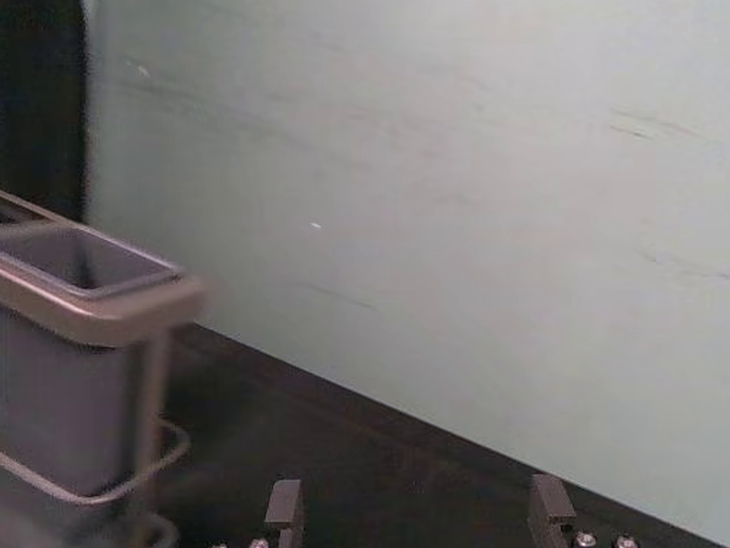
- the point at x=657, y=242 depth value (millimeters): 655
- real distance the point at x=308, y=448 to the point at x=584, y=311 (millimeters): 436
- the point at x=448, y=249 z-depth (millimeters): 752
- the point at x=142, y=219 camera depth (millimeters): 927
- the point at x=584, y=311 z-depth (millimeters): 705
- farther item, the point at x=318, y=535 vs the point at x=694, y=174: point at x=694, y=174
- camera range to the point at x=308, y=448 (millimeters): 417
